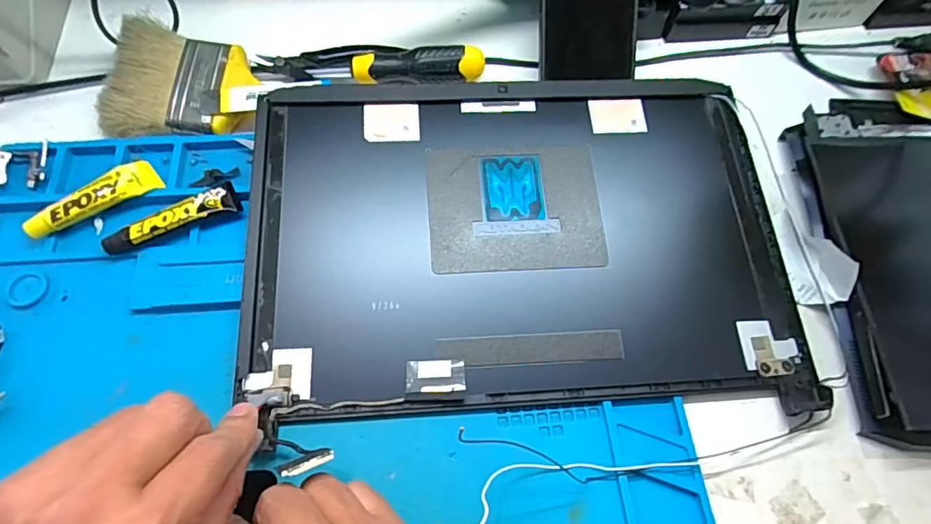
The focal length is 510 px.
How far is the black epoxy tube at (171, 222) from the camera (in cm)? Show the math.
Edge pixels: (100, 244), (238, 196)
Physical span ≈ 9.9 cm
Span in pixels = √((238 - 100)² + (244 - 196)²) = 146 px
Depth = focal length × physical span / span in pixels = 510 × 9.9 / 146 = 34.6 cm
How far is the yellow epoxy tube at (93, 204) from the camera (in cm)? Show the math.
Edge pixels: (21, 225), (156, 171)
Physical span ≈ 9.9 cm
Span in pixels = √((156 - 21)² + (225 - 171)²) = 145 px
Depth = focal length × physical span / span in pixels = 510 × 9.9 / 145 = 34.8 cm
